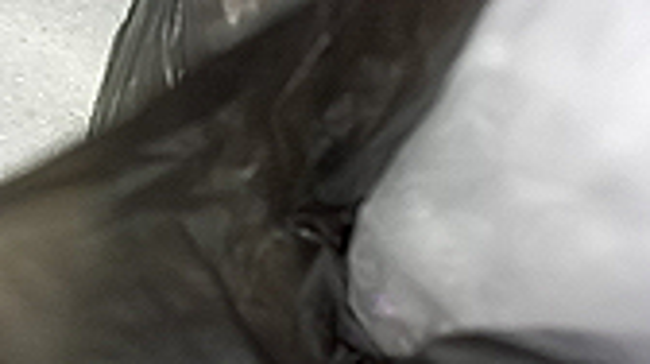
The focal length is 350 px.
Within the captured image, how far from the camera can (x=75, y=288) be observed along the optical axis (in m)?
0.09

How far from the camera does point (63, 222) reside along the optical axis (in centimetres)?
8.9

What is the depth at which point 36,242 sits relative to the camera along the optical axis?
0.297ft

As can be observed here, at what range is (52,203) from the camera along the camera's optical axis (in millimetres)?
88

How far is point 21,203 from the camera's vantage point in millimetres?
88

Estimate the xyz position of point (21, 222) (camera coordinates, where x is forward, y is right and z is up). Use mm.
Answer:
(90, -78, -10)

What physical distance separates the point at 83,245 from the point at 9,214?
20 millimetres

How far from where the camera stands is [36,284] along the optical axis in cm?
9.2

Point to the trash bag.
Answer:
(222,183)

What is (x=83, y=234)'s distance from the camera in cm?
8.9

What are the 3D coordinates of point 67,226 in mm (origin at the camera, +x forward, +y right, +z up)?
(89, -65, -11)

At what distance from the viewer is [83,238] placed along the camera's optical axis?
90 mm
